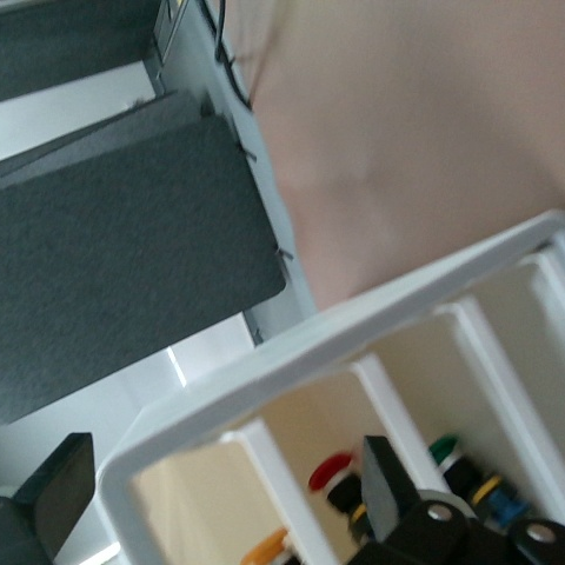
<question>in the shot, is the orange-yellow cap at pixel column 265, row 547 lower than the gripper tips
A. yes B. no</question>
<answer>A. yes</answer>
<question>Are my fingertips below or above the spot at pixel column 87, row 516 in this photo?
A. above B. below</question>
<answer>A. above</answer>
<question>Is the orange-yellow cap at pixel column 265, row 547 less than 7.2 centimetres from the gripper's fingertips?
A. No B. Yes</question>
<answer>A. No</answer>
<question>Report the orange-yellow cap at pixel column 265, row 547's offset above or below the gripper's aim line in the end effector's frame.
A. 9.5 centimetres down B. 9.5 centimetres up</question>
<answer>A. 9.5 centimetres down</answer>
